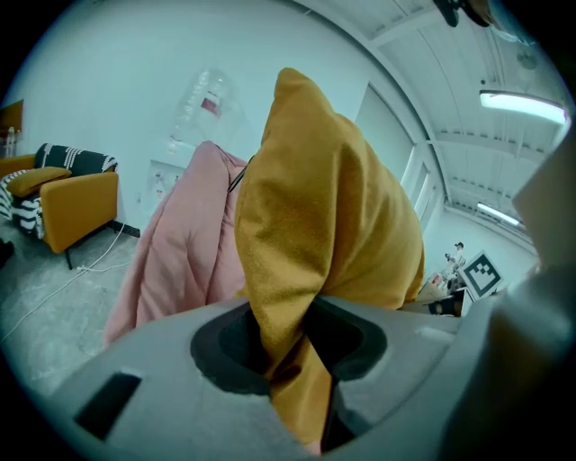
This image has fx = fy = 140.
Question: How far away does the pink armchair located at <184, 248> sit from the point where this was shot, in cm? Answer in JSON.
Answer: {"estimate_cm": 23.7}

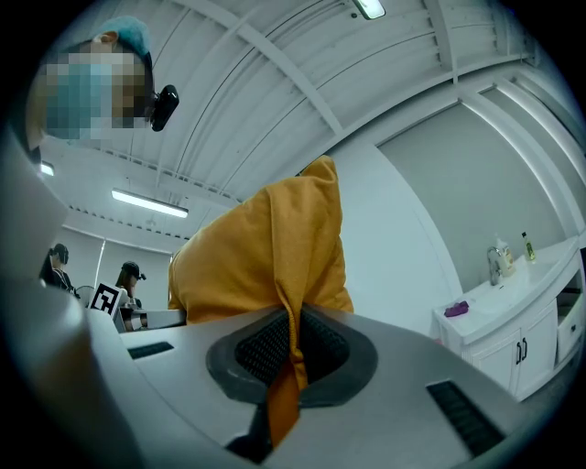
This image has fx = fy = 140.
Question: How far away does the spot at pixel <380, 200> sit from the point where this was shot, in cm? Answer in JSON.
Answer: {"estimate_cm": 114.4}

